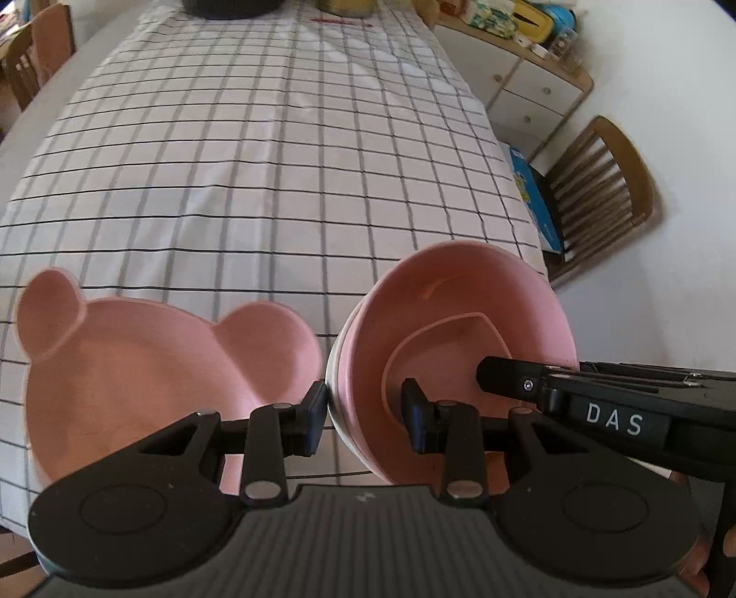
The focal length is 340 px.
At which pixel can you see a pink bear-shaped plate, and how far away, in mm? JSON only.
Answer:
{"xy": [152, 368], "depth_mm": 207}

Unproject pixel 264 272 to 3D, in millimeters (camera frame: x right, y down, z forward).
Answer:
(-88, -30, 294)

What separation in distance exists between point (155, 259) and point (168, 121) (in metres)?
0.207

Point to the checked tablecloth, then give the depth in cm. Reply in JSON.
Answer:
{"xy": [275, 161], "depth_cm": 34.6}

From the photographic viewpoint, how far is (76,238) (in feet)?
0.823

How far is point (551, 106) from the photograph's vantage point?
0.898 meters

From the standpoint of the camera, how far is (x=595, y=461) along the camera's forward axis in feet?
0.201

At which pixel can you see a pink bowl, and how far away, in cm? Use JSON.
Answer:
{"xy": [460, 303], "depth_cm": 15.5}

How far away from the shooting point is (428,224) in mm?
366

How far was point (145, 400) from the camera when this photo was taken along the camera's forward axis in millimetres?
207

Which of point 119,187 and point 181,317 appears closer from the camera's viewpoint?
point 181,317

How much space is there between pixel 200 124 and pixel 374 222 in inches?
9.84

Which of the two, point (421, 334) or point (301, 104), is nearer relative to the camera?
point (421, 334)

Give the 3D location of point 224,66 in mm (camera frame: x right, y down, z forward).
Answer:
(-215, -366, 400)

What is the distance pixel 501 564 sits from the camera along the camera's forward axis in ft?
0.132

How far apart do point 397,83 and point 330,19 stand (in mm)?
288

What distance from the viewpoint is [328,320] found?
294 mm

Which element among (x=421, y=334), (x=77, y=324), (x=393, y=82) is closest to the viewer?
(x=421, y=334)

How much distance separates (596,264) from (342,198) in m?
0.949

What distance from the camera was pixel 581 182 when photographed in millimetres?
898
